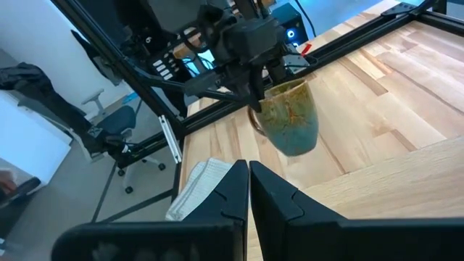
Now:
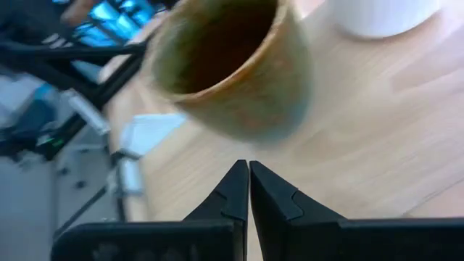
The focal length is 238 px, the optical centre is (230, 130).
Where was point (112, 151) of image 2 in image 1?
[179, 182]
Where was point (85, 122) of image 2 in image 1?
[163, 145]
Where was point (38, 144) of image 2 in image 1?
[120, 151]
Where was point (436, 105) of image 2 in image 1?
out of view
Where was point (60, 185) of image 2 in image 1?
[113, 183]
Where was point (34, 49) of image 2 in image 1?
[152, 78]
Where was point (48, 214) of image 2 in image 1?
[94, 206]
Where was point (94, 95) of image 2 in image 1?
[179, 126]
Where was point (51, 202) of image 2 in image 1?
[100, 196]
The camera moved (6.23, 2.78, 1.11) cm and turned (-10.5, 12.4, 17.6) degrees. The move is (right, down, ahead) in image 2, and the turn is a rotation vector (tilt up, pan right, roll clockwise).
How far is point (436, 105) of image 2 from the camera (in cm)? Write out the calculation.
In image 1: out of view, so can't triangulate
Depth ≈ 16.4 cm
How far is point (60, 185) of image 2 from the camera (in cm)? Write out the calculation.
In image 1: (113, 183)
Lens distortion: small
Without the rotation = (113, 183) rotated by (10.5, -12.4, -17.6) degrees = (66, 187)
Parallax in x = 66 − 60 = 6 px, too small to triangulate
Depth ≈ 236.9 cm
